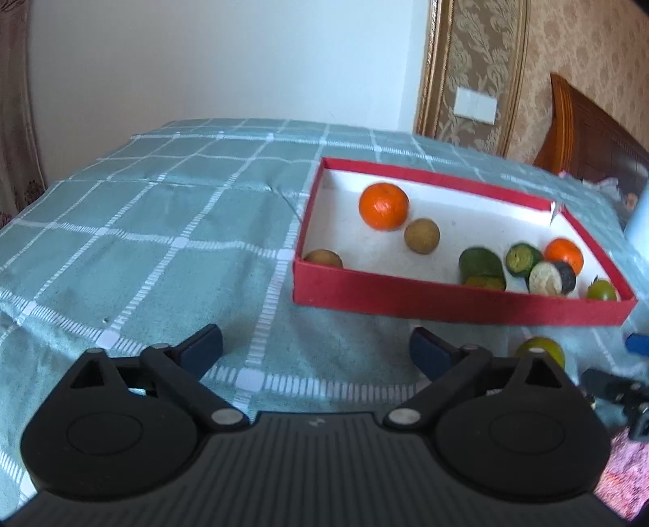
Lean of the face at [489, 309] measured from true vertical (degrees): 6 deg
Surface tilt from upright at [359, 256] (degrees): 89 deg
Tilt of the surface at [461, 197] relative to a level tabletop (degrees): 67 deg
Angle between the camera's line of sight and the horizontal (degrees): 38 deg
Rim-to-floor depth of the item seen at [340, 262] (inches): 1.2 inches
